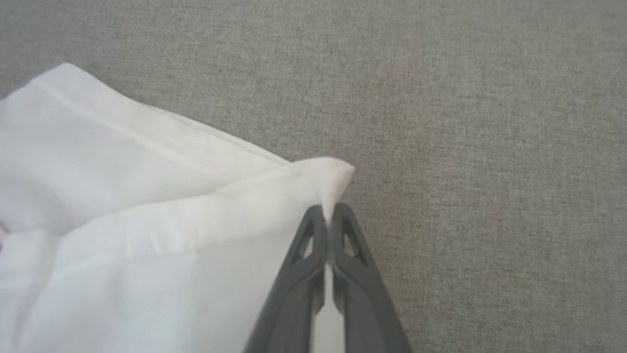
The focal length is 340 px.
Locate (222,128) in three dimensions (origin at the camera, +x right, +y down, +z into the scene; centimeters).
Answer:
(-3.9, -2.0, 14.9)

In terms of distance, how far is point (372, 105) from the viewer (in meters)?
0.14

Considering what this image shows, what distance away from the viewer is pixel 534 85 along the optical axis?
5.51 inches

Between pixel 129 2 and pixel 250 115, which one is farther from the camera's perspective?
pixel 129 2

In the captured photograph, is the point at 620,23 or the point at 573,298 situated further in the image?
the point at 620,23

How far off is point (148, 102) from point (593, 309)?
20.2 cm

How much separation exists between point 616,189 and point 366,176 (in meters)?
0.10

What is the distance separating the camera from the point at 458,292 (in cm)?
11.6

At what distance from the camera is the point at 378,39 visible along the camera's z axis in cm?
15.7

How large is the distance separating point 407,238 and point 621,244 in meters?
0.08

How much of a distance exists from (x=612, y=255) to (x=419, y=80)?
0.10m

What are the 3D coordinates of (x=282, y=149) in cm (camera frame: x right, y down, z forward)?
(-1.2, -1.1, 14.3)

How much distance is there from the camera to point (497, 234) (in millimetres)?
121

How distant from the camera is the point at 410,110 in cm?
14.2

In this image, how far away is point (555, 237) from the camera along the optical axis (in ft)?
0.39

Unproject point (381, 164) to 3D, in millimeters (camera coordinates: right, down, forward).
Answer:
(28, -5, 136)

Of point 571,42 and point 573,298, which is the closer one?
point 573,298

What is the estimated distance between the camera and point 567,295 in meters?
0.11

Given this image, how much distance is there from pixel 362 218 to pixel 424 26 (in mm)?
96

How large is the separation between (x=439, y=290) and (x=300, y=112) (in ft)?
0.30

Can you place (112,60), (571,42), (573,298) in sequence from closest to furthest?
(573,298), (571,42), (112,60)

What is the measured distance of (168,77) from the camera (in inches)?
6.38

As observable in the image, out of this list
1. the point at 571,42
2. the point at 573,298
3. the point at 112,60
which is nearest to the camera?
the point at 573,298
